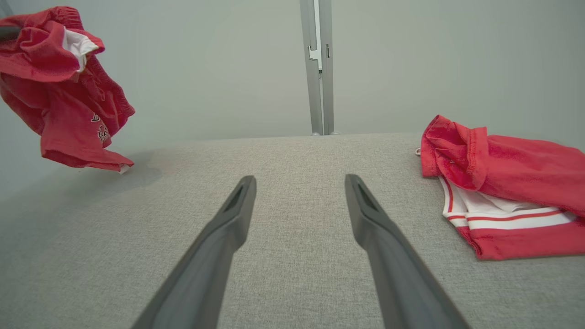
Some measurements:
Looking at the spot at (452, 20) and the spot at (181, 133), the one further back is the spot at (181, 133).
In terms of distance to the camera, between the metal post at (316, 68) and the spot at (46, 131) the larger belongs to the metal post at (316, 68).
From the lens, the spot at (357, 294) is about 18.5 cm away.
Measured in 3D, the distance from the spot at (357, 294) to the metal post at (316, 68) is 61.6 cm.
As far as I can tell, the spot at (162, 83) is 75.9 cm from the camera.
The picture puts the spot at (178, 25) at a depth of 65.5 cm.
A string stretched from the spot at (162, 83) to the spot at (452, 20) would measure 86.8 cm.
The spot at (468, 45) lies at roughly 56.4 cm from the camera.
